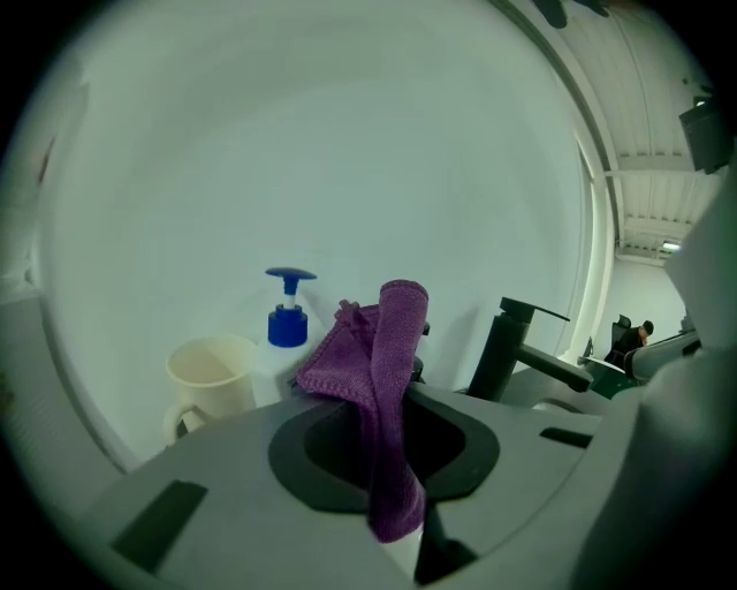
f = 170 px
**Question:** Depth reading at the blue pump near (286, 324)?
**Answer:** 11.6 centimetres

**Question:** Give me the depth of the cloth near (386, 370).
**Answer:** 8.8 centimetres

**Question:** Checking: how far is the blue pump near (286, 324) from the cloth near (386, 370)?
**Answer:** 7.7 centimetres

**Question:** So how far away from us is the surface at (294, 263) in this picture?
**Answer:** 16.1 centimetres

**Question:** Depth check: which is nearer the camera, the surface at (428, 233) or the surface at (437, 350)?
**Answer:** the surface at (428, 233)

